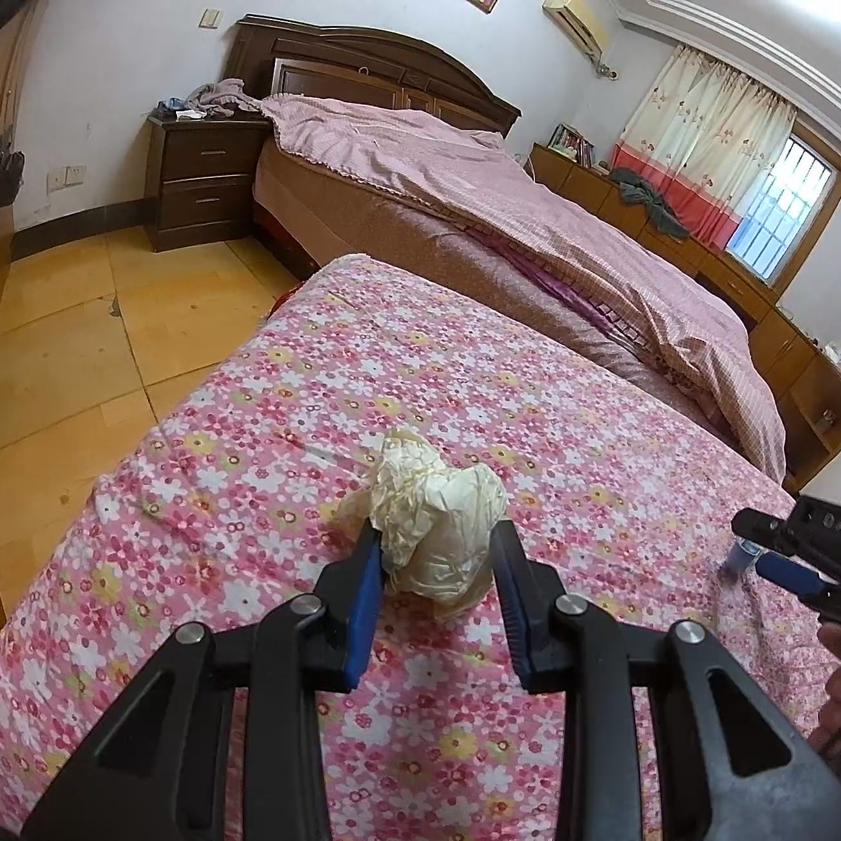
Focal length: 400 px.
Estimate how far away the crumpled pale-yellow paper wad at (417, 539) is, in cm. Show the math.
Physical span ≈ 4.0 cm
Endpoints: (394, 587), (453, 466)
Span in the image = √((453 - 394)² + (587 - 466)²) = 135 px
Depth = focal length × physical span / span in the image = 400 × 4.0 / 135 = 11.9 cm
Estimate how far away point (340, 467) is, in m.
0.154
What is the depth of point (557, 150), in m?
2.673
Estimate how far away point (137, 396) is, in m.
0.714
